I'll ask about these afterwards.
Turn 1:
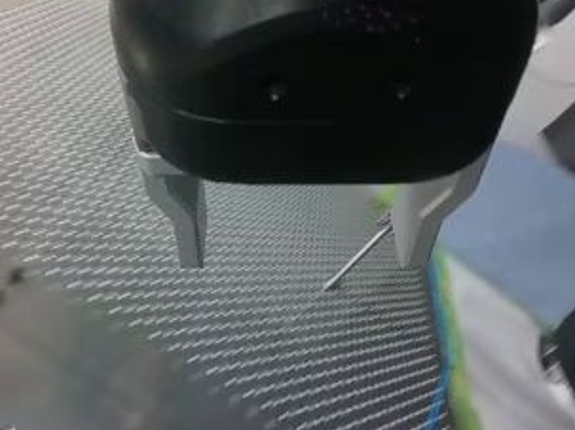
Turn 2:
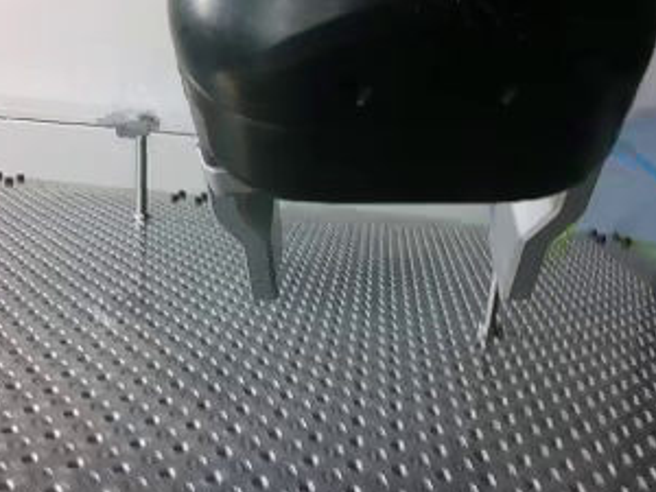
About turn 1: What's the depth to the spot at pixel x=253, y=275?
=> Approx. 64 centimetres
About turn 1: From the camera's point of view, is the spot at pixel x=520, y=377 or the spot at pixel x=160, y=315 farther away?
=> The spot at pixel x=520, y=377
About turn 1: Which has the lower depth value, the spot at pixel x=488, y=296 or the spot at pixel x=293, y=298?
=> The spot at pixel x=293, y=298
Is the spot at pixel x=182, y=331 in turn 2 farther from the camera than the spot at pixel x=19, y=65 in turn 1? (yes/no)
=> No
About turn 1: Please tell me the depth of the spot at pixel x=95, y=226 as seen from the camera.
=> Approx. 53 centimetres
